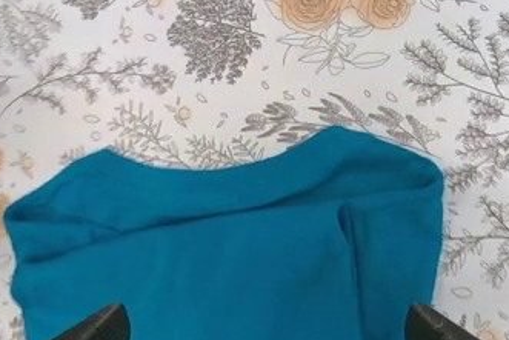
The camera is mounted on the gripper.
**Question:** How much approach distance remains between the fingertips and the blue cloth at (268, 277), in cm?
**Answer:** 11.7

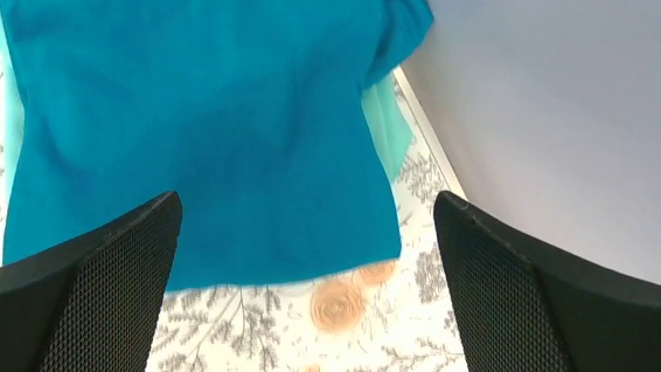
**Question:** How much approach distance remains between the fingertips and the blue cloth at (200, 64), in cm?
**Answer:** 12.7

